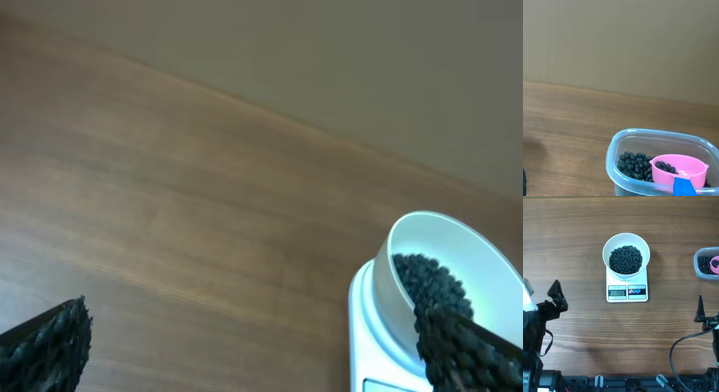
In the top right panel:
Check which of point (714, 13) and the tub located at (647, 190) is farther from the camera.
point (714, 13)

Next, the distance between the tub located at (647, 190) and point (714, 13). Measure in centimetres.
48.1 cm

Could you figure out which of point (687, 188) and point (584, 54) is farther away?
point (584, 54)

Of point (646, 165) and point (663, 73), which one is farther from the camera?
point (663, 73)

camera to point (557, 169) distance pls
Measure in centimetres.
34.5 cm

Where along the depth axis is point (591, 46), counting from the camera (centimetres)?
59.2 cm

